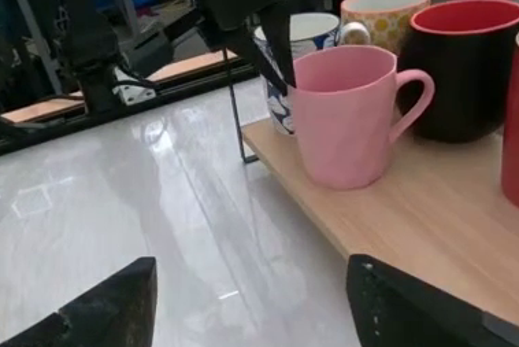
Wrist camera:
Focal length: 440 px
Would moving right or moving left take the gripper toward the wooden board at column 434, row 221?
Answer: right
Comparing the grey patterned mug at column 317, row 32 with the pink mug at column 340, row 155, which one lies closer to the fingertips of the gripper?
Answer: the pink mug
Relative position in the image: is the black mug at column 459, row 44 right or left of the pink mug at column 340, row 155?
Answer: right
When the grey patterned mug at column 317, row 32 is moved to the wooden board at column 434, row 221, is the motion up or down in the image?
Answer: down
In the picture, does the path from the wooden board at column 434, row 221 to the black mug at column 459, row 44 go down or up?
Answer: up
